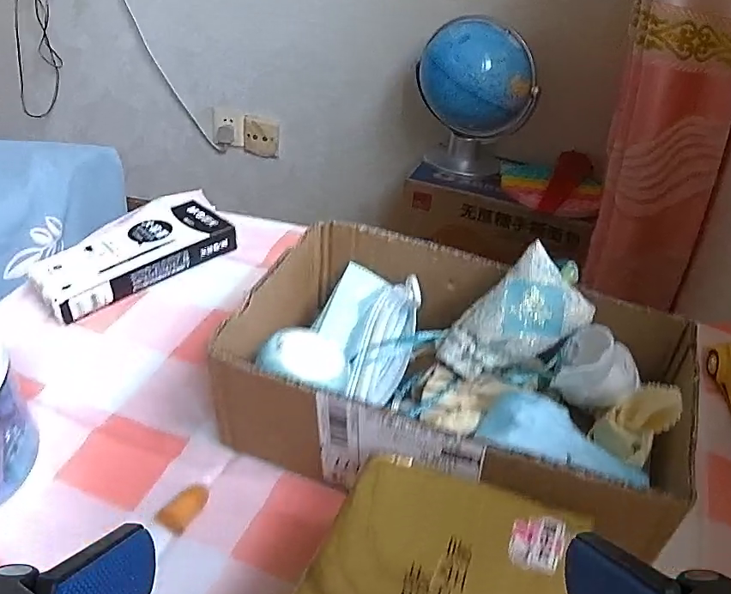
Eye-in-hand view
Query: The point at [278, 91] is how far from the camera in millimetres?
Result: 1342
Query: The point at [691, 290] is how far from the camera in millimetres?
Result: 793
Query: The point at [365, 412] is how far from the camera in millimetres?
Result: 264
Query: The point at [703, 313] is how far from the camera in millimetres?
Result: 714
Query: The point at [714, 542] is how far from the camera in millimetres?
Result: 281
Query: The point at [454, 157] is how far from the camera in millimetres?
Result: 1146
